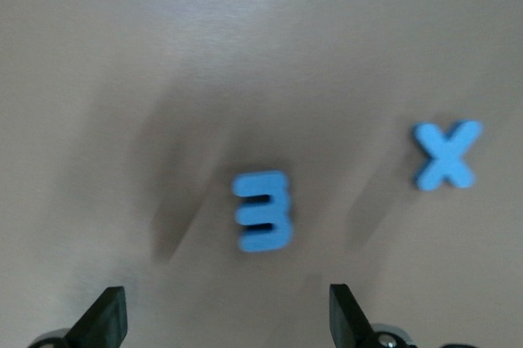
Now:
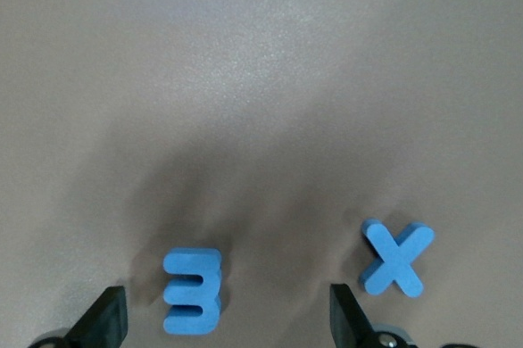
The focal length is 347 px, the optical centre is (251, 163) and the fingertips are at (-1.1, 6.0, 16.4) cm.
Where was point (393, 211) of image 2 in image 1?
[438, 112]
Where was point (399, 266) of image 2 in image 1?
[450, 161]
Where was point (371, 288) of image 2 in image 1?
[424, 185]
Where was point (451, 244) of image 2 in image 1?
[496, 135]
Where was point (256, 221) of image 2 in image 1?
[312, 139]
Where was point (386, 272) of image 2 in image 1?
[437, 168]
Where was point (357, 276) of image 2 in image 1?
[409, 176]
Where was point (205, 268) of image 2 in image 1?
[272, 188]
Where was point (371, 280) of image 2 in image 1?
[423, 178]
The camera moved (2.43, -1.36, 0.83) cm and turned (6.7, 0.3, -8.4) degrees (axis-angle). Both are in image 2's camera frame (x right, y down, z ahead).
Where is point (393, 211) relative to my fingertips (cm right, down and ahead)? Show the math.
In image 1: (438, 112)
Lens distortion: small
Corrected for the turn = (438, 112) rotated by (-6.7, -0.3, 8.4) degrees = (437, 180)
Shift in x = 437 − 393 = 44 px
Pixels from centre = 437 − 251 = 186 px
Depth = (focal length × move right − pixels from centre × move ahead) / shift = (347 × 2.43 − 186 × 0.83) / 44 = (843.21 − 154.38) / 44 = 688.83 / 44 = 15.7 cm
Right of the camera = (x − centre x) × depth / focal length = (393 − 251) × 15.7 / 347 = 6.4 cm
Down from the camera = (y − centre y) × depth / focal length = (211 − 163) × 15.7 / 347 = 2.2 cm
Offset = (right, down, depth) − fingertips = (6.4, 2.2, 15.7) − (-1.1, 6.0, 16.4) = (7.5, -3.8, -0.7) cm
If I closed now, would that point be between the fingertips? no
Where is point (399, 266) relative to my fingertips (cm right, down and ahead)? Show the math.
In image 1: (450, 161)
Lens distortion: small
Corrected for the turn = (450, 161) rotated by (-6.7, -0.3, 8.4) degrees = (445, 231)
Shift in x = 445 − 399 = 46 px
Pixels from centre = 445 − 251 = 194 px
Depth = (focal length × move right − pixels from centre × move ahead) / shift = (347 × 2.43 − 194 × 0.83) / 46 = (843.21 − 161.02) / 46 = 682.19 / 46 = 14.8 cm
Right of the camera = (x − centre x) × depth / focal length = (399 − 251) × 14.8 / 347 = 6.3 cm
Down from the camera = (y − centre y) × depth / focal length = (266 − 163) × 14.8 / 347 = 4.4 cm
Offset = (right, down, depth) − fingertips = (6.3, 4.4, 14.8) − (-1.1, 6.0, 16.4) = (7.4, -1.6, -1.6) cm
If I closed now, would that point be between the fingertips? no
